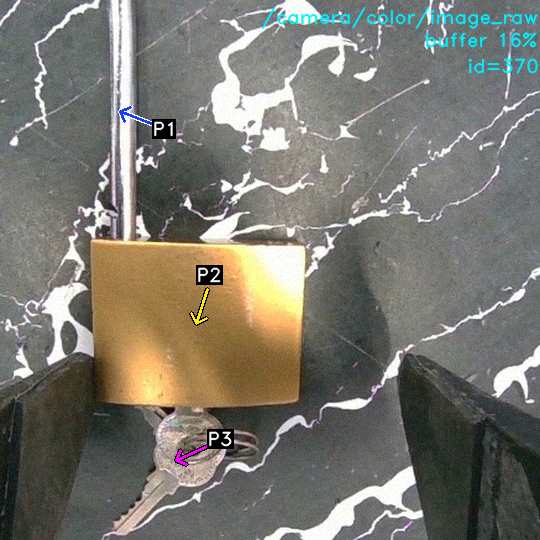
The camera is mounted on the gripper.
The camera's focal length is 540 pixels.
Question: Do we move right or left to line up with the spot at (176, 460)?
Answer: left

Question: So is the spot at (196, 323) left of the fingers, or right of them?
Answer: left

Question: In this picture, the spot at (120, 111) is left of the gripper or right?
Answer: left

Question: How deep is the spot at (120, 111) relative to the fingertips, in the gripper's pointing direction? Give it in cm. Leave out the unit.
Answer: 4.5

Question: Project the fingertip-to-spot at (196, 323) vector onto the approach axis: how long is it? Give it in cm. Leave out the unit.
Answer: 0.5

